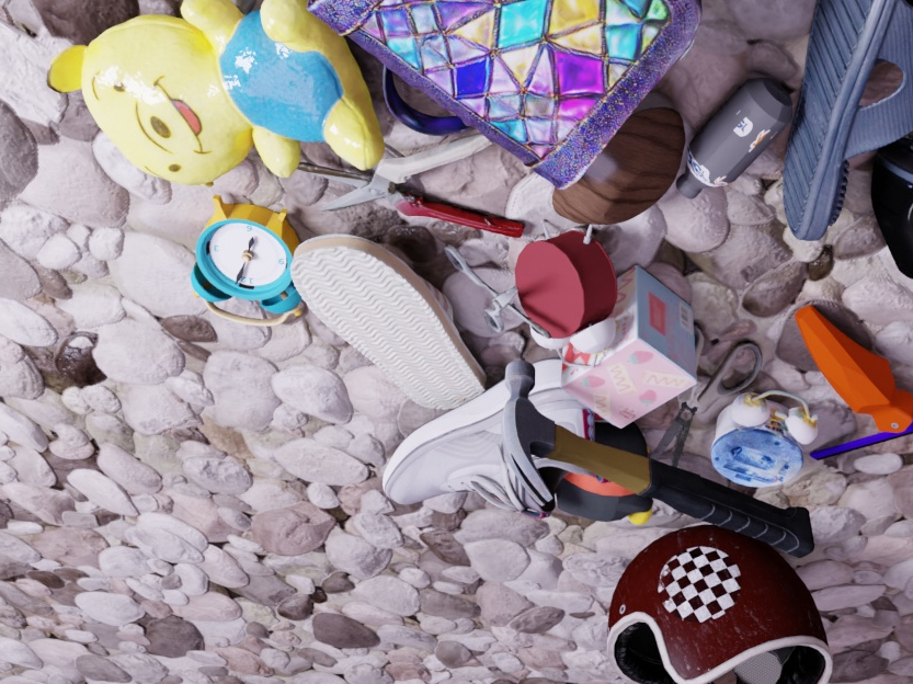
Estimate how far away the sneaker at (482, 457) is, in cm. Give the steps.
Edge pixels: (382, 490), (560, 364)
True size across the line of sight ≈ 21.1 cm
Apparent size = √((560 − 382)² + (490 − 364)²) = 218 px
Focal length ≈ 1010 px
Depth = focal length × true size ÷ apparent size = 1010 × 21.1 ÷ 218 = 97.8 cm
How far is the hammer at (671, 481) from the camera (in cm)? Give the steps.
Edge pixels: (504, 381), (813, 542)
True size across the line of sight ≈ 30.2 cm
Apparent size = √((813 − 504)² + (542 − 381)²) = 348 px
Depth = focal length × true size ÷ apparent size = 1010 × 30.2 ÷ 348 = 87.6 cm
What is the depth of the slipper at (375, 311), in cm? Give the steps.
Edge pixels: (302, 242), (480, 394)
True size across the line of sight ≈ 21.4 cm
Apparent size = √((480 − 302)² + (394 − 242)²) = 234 px
Depth = focal length × true size ÷ apparent size = 1010 × 21.4 ÷ 234 = 92.4 cm
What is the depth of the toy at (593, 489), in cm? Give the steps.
Edge pixels: (603, 421), (603, 521)
True size across the line of sight ≈ 10.0 cm
Apparent size = 521 − 421 = 100 px
Depth = focal length × true size ÷ apparent size = 1010 × 10.0 ÷ 100 = 101.0 cm
